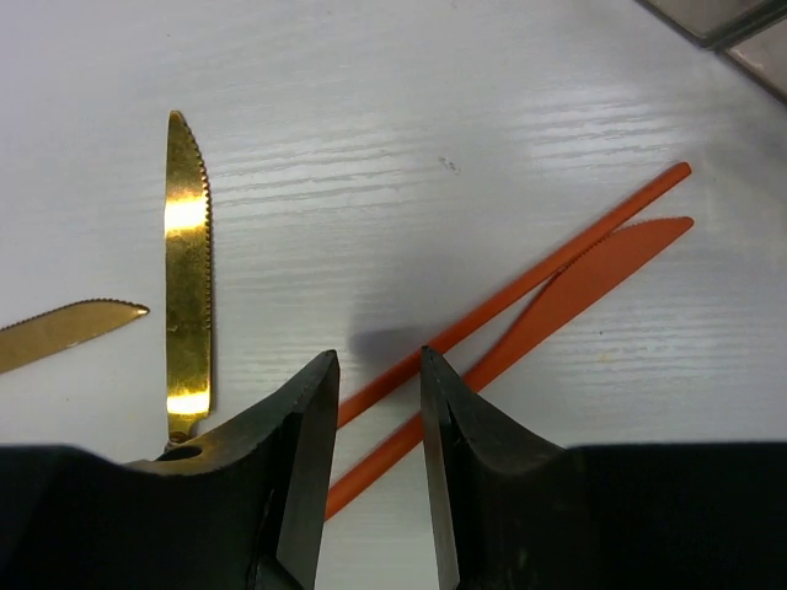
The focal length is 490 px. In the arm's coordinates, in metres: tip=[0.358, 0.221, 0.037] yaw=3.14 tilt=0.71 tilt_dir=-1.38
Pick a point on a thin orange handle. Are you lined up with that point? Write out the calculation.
Thin orange handle: pixel (402, 371)
Spot straight below the gripper: (386, 351)
Error right in the image: about 0.006 m
Error up in the image: about -0.008 m
Image right, in the arm's axes = (cos(yaw), sin(yaw)) = (cos(3.14), sin(3.14)) = (-1.000, 0.002)
Image up, in the arm's axes = (-sin(yaw), cos(yaw)) = (-0.002, -1.000)
Move = error right * image right + error up * image up = 0.006 * (-1.000, 0.002) + (-0.008) * (-0.002, -1.000) = (-0.006, 0.008) m
Goal = tip + move = (0.358, 0.221) + (-0.006, 0.008) = (0.352, 0.229) m
Distance to move = sqrt((-0.006)^2 + 0.008^2) = 0.010 m
Lined up (within 0.02 m)? 0.010 < 0.02, so yes
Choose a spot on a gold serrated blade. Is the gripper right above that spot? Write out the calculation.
Gold serrated blade: pixel (62, 328)
Spot straight below the gripper: (386, 351)
Error right in the image: about -0.120 m
Error up in the image: about 0.005 m
Image right, in the arm's axes = (cos(yaw), sin(yaw)) = (cos(3.14), sin(3.14)) = (-1.000, 0.002)
Image up, in the arm's axes = (-sin(yaw), cos(yaw)) = (-0.002, -1.000)
Move = error right * image right + error up * image up = -0.120 * (-1.000, 0.002) + 0.005 * (-0.002, -1.000) = (0.120, -0.005) m
Goal = tip + move = (0.358, 0.221) + (0.120, -0.005) = (0.478, 0.216) m
Distance to move = sqrt(0.120^2 + (-0.005)^2) = 0.120 m
Lined up (within 0.02 m)? 0.120 >= 0.02, so no
